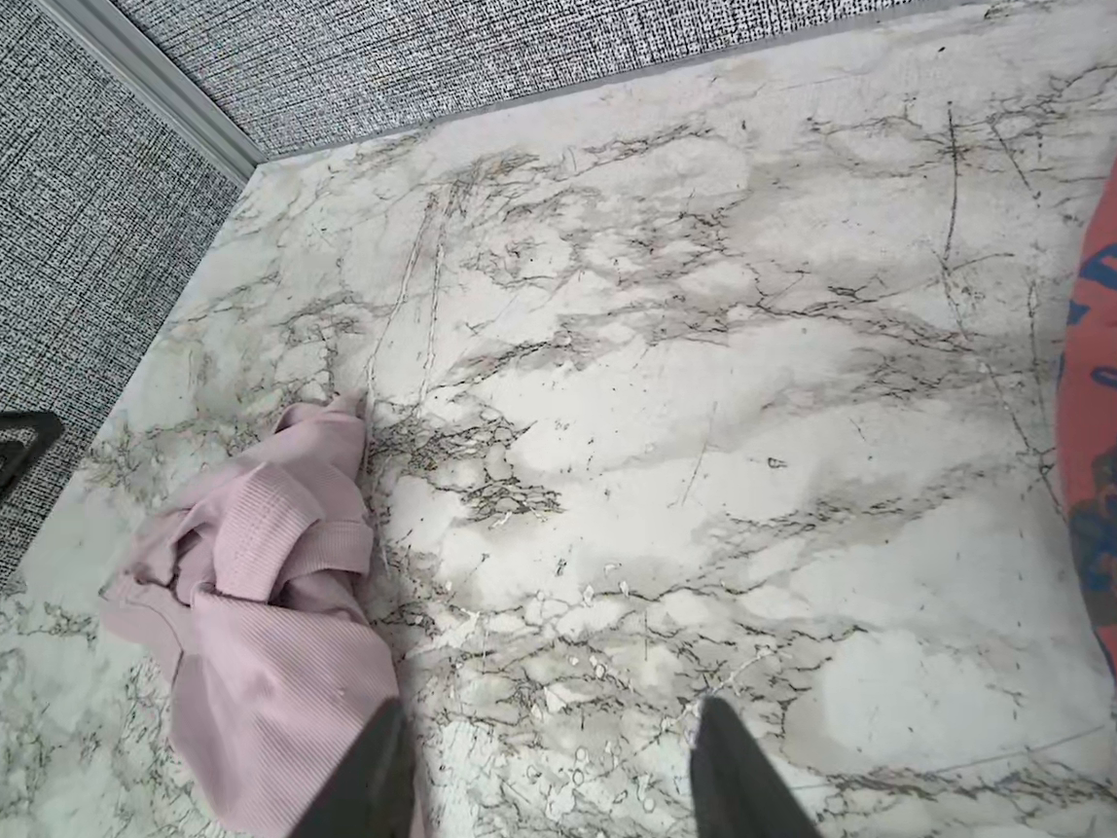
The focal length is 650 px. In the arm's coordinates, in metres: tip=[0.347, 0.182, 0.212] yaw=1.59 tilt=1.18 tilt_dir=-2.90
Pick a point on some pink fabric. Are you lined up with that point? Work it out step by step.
Pink fabric: pixel (229, 591)
Spot straight below the gripper: (810, 829)
Error right in the image ≈ -0.262 m
Error up in the image ≈ 0.105 m
Image right, in the arm's axes = (cos(yaw), sin(yaw)) = (cos(1.59), sin(1.59)) = (-0.019, 1.000)
Image up, in the arm's axes = (-sin(yaw), cos(yaw)) = (-1.000, -0.019)
Move = error right * image right + error up * image up = -0.262 * (-0.019, 1.000) + 0.105 * (-1.000, -0.019) = (-0.100, -0.264) m
New position = tip + move = (0.347, 0.182) + (-0.100, -0.264) = (0.247, -0.082) m
Distance to move = sqrt((-0.100)^2 + (-0.264)^2) = 0.282 m
Lined up (within 0.02 m)? 0.282 >= 0.02, so no
